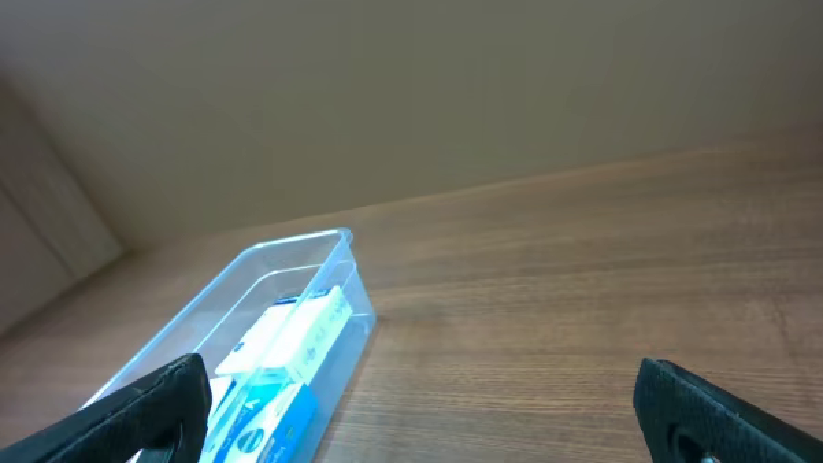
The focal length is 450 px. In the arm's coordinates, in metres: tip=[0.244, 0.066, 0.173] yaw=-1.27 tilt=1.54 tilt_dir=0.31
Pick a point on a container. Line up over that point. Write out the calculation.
Container: at (293, 269)
Going straight down, the gripper lands: below the picture
Gap right in the picture ≈ -0.190 m
Gap up in the picture ≈ 0.309 m
Picture right, in the arm's axes = (cos(yaw), sin(yaw)) = (cos(-1.27), sin(-1.27)) = (0.296, -0.955)
Picture up, in the arm's axes = (-sin(yaw), cos(yaw)) = (0.955, 0.296)
Move = gap right * picture right + gap up * picture up = -0.190 * (0.296, -0.955) + 0.309 * (0.955, 0.296) = (0.239, 0.273) m
New position = tip + move = (0.244, 0.066) + (0.239, 0.273) = (0.483, 0.339) m
Distance to move = sqrt(0.239^2 + 0.273^2) = 0.363 m
Lined up before moving (within 0.02 m)? 0.363 >= 0.02, so no
